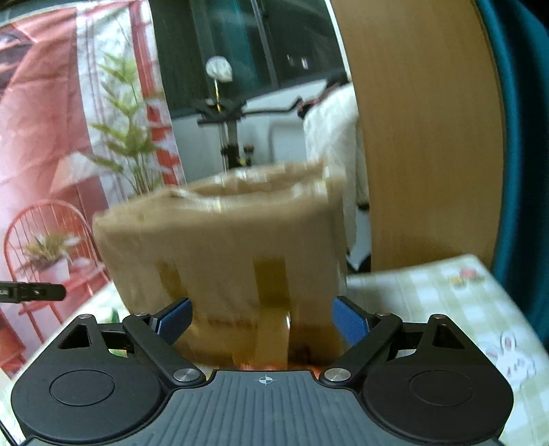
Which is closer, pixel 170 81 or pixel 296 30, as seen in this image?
pixel 296 30

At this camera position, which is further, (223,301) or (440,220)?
(440,220)

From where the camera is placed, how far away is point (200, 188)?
417 mm

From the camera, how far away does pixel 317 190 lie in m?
0.182

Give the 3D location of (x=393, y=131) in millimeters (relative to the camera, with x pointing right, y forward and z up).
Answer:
(252, 429, 215)

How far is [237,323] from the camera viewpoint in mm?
252

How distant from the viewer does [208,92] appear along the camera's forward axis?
61.34 inches

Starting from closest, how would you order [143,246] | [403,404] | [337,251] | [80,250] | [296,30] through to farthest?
[403,404]
[337,251]
[143,246]
[80,250]
[296,30]

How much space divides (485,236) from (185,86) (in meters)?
1.813

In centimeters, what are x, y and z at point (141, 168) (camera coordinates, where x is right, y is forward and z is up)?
(-52.9, 96.4, 30.2)

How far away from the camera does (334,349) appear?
0.239 meters

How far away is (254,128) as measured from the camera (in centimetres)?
141.4

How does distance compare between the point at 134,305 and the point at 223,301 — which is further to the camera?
the point at 134,305

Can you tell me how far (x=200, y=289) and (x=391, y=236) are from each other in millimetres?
459

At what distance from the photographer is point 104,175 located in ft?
2.784

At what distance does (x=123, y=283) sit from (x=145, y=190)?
2.726 feet

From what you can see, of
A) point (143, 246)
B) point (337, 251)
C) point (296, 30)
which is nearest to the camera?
point (337, 251)

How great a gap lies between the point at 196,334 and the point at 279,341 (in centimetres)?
12.3

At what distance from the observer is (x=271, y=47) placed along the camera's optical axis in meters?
1.190

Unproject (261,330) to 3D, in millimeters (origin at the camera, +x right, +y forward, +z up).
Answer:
(-4, 217, -80)

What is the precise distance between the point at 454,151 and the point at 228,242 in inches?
17.36

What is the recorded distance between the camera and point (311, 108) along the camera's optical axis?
814mm

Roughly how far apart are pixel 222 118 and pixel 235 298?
84.4cm
